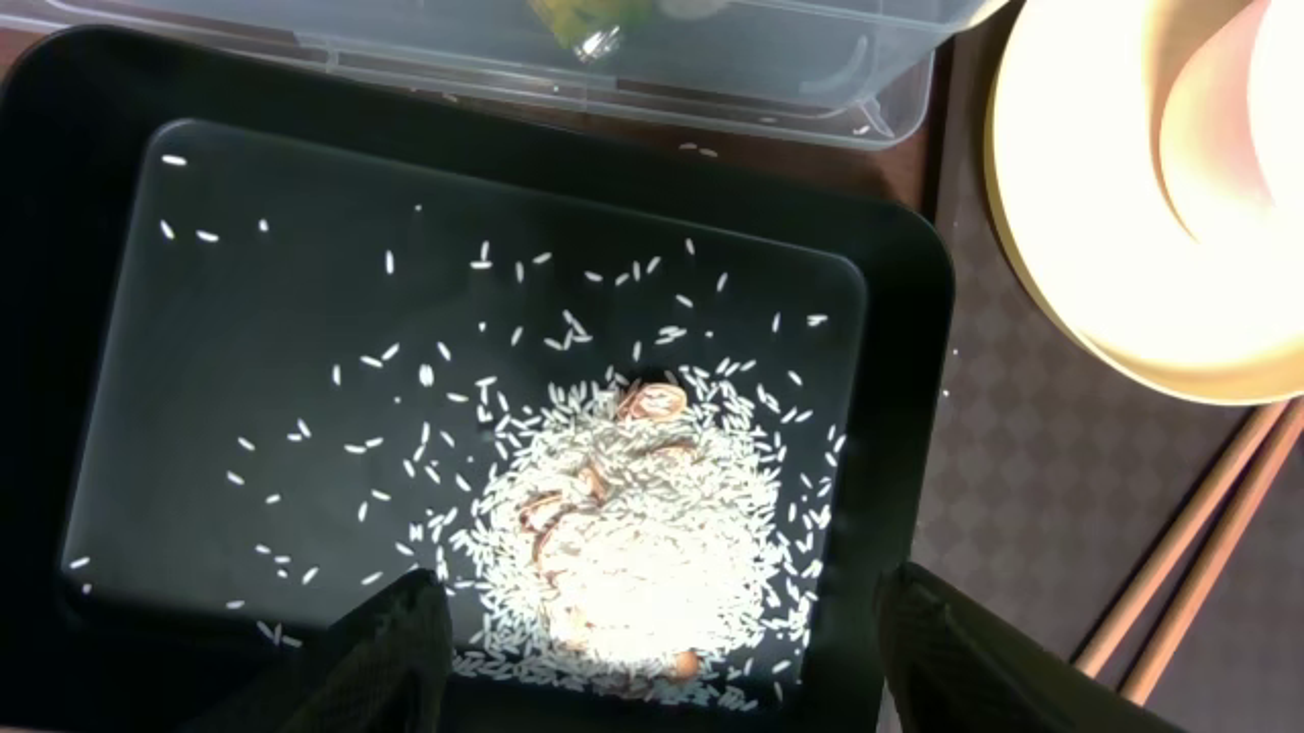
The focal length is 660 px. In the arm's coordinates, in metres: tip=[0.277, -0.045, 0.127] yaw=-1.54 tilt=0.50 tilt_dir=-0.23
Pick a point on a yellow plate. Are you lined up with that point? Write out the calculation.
Yellow plate: at (1178, 306)
Going straight down, the gripper lands at: (600, 479)
Offset right in the picture: about 0.222 m
Offset up in the picture: about 0.063 m
Picture right, in the arm's axes = (cos(yaw), sin(yaw)) = (cos(-1.54), sin(-1.54)) = (0.031, -1.000)
Picture up, in the arm's axes = (-sin(yaw), cos(yaw)) = (1.000, 0.031)
Move = offset right * picture right + offset up * picture up = 0.222 * (0.031, -1.000) + 0.063 * (1.000, 0.031) = (0.070, -0.220) m
Goal = tip + move = (0.277, -0.045) + (0.070, -0.220) = (0.347, -0.265) m
Distance to move = sqrt(0.070^2 + (-0.220)^2) = 0.231 m
Lined up (within 0.02 m)? 0.231 >= 0.02, so no
